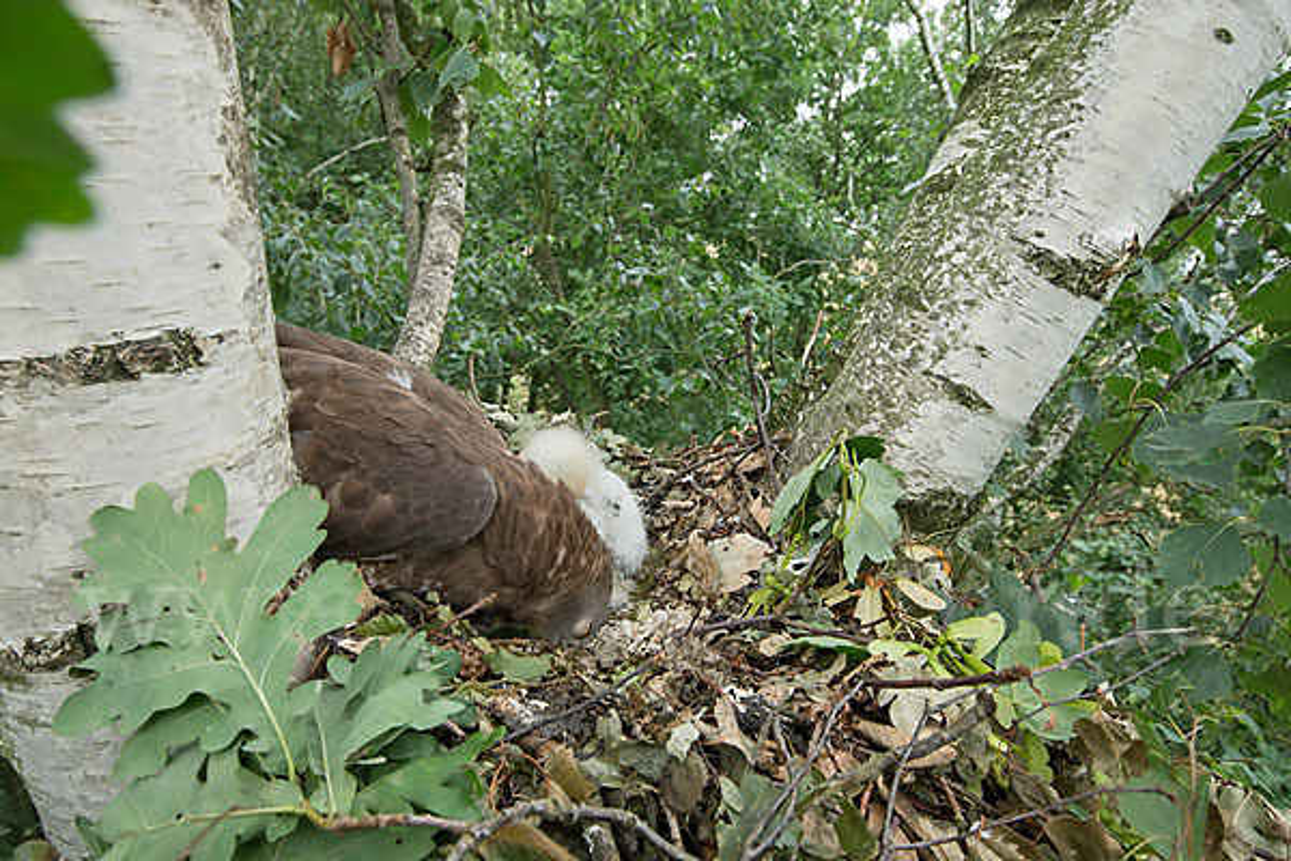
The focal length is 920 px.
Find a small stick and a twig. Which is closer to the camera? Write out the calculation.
Small stick: at (758, 399), depth ≈ 96.4 cm
Twig: at (1036, 814), depth ≈ 56.5 cm
Compare the depths: 56.5 < 96.4
Closer: twig
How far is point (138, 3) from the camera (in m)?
0.47
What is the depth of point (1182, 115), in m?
0.77
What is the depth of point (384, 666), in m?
0.56
